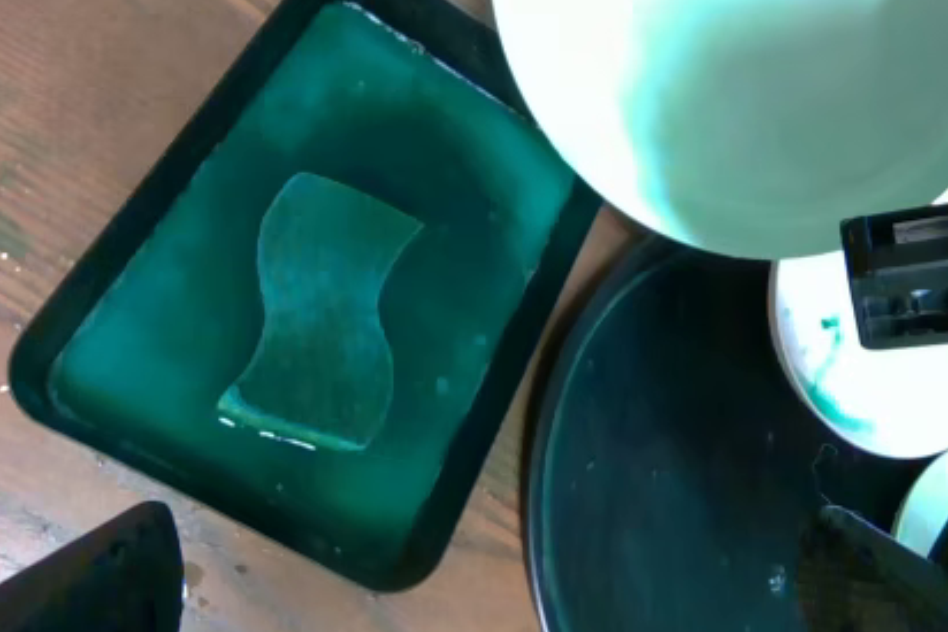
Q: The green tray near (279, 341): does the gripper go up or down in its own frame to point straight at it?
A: Move down.
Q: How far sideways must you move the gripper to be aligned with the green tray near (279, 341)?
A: I'd say 0.097 m to the left.
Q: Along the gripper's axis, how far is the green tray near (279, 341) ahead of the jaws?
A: 0.226 m ahead.
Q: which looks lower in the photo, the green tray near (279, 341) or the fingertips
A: The fingertips are lower in the photo.
